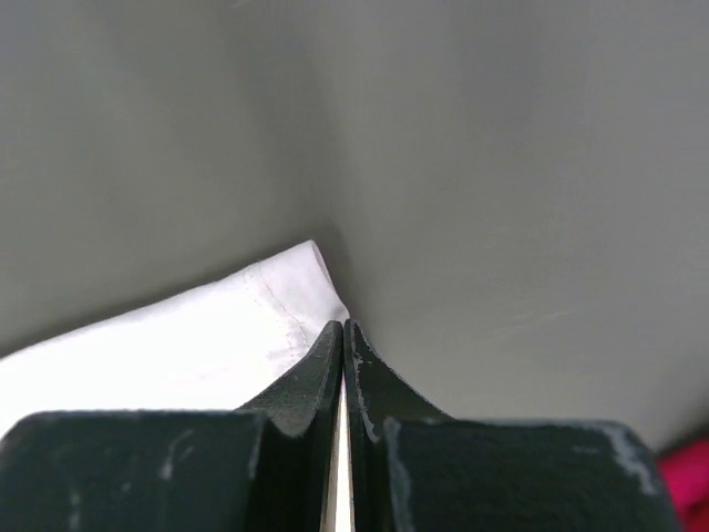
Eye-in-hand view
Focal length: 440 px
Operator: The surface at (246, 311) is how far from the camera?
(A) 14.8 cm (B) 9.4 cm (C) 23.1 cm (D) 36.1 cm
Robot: A
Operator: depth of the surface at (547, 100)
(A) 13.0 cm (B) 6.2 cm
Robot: A
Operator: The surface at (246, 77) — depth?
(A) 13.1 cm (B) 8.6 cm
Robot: A
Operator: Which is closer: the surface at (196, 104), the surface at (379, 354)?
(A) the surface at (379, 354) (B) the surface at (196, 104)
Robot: B
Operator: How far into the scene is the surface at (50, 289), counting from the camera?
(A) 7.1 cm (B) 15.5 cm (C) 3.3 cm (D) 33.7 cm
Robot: B
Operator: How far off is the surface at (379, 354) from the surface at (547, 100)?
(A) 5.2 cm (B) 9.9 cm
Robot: B
